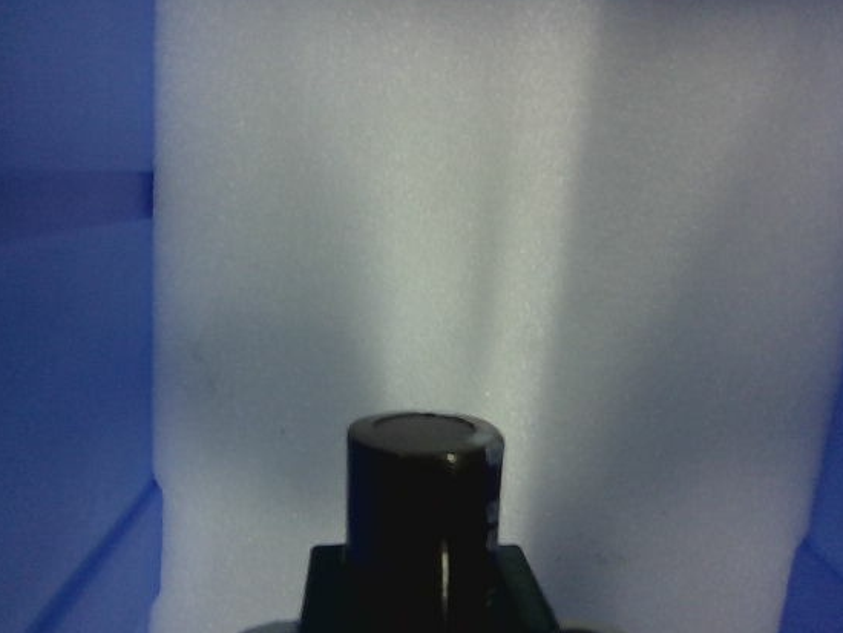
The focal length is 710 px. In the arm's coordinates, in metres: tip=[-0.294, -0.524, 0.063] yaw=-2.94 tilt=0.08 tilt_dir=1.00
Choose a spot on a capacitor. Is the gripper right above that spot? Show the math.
Capacitor: at (423, 541)
Going straight down, the gripper lands at: (413, 493)
Offset right in the picture ≈ 0.001 m
Offset up in the picture ≈ 0.028 m (measured parallel to the ground, though from here the point appears below the landing spot)
Picture right, in the arm's axes = (cos(yaw), sin(yaw)) = (cos(-2.94), sin(-2.94)) = (-0.980, -0.200)
Picture up, in the arm's axes = (-sin(yaw), cos(yaw)) = (0.200, -0.980)
Move = offset right × picture right + offset up × picture up = 0.001 × (-0.980, -0.200) + 0.028 × (0.200, -0.980) = (0.005, -0.028) m
Target = tip + move = (-0.294, -0.524) + (0.005, -0.028) = (-0.289, -0.552) m
Length of the move = √(0.005² + (-0.028)²) = 0.028 m
Lined up (within 0.02 m)? 0.028 ≥ 0.02, so no
